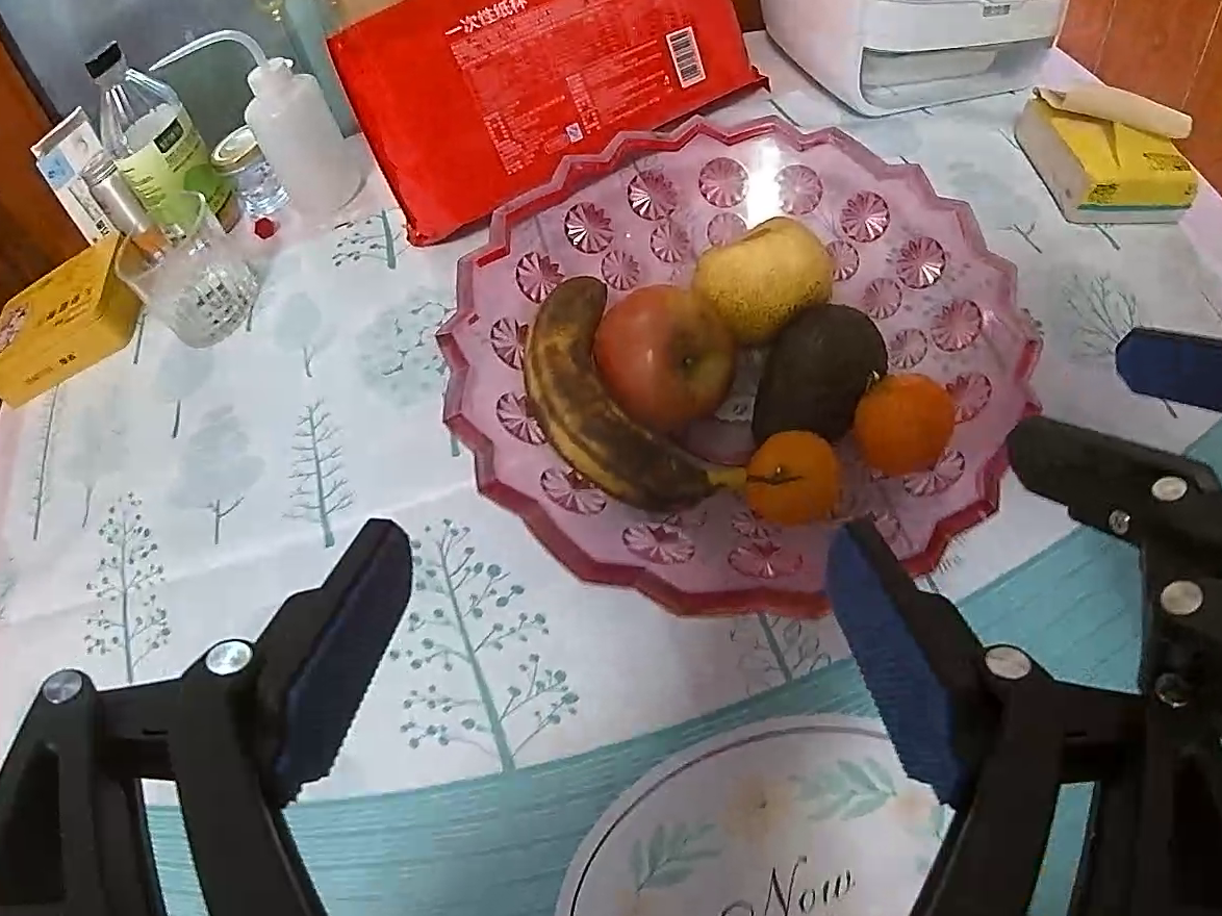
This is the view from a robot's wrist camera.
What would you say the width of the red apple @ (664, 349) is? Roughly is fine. Something like 6 centimeters.
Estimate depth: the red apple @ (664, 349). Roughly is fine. 28 centimeters, roughly.
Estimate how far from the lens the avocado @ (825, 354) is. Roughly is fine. Roughly 27 centimeters from the viewpoint.
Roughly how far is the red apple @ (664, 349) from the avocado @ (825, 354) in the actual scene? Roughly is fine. Estimated: 7 centimeters.
